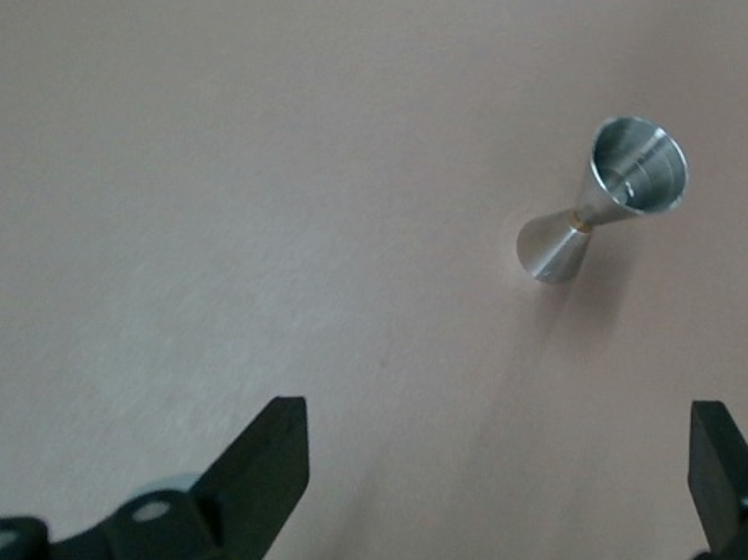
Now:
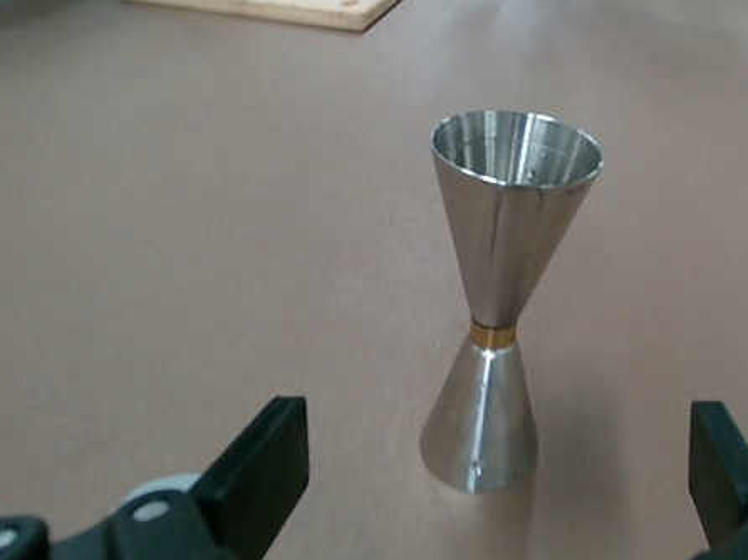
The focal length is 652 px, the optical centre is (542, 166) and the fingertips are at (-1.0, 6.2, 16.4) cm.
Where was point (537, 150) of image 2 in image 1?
[644, 178]
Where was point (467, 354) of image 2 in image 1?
[562, 221]
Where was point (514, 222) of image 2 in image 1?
[609, 212]
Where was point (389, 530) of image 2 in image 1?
[484, 281]
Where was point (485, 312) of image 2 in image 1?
[582, 214]
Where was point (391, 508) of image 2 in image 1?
[489, 268]
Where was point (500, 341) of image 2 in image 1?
[583, 229]
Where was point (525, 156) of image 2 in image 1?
[636, 177]
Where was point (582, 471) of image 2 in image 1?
[599, 289]
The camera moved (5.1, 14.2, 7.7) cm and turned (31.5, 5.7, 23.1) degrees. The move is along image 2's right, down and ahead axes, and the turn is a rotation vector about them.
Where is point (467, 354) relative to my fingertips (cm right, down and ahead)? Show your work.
Match in image 1: (562, 221)
Lens distortion: small
With the camera's turn undone = (562, 221) rotated by (-31.5, -5.7, -23.1) degrees = (603, 631)
Disparity in y = 631 - 354 = 277 px
Pixels from centre = 631 - 166 = 465 px
Depth = (focal length * move down - pixels from centre * move ahead) / disparity = (652 * 14.2 - 465 * 7.7) / 277 = (9258.4 - 3580.5) / 277 = 5677.9 / 277 = 20.5 cm
Right of the camera = (x - centre x) * depth / focal length = (467 - 542) * 20.5 / 652 = -2.4 cm
Down from the camera = (y - centre y) * depth / focal length = (354 - 166) * 20.5 / 652 = 5.9 cm
From the fingertips = (right, down, depth) - fingertips = (-2.4, 5.9, 20.5) - (-1.0, 6.2, 16.4) = (-1.4, -0.3, 4.1) cm
Between the fingers? no
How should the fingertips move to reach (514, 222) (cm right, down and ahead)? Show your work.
Match in image 1: (609, 212)
Lens distortion: small
With the camera's turn undone = (609, 212) rotated by (-31.5, -5.7, -23.1) degrees = (649, 592)
Disparity in y = 592 - 222 = 370 px
Pixels from centre = 592 - 166 = 426 px
Depth = (focal length * move down - pixels from centre * move ahead) / disparity = (652 * 14.2 - 426 * 7.7) / 370 = (9258.4 - 3280.2) / 370 = 5978.2 / 370 = 16.2 cm
Right of the camera = (x - centre x) * depth / focal length = (514 - 542) * 16.2 / 652 = -0.7 cm
Down from the camera = (y - centre y) * depth / focal length = (222 - 166) * 16.2 / 652 = 1.4 cm
From the fingertips = (right, down, depth) - fingertips = (-0.7, 1.4, 16.2) - (-1.0, 6.2, 16.4) = (0.3, -4.8, -0.2) cm
Between the fingers? no
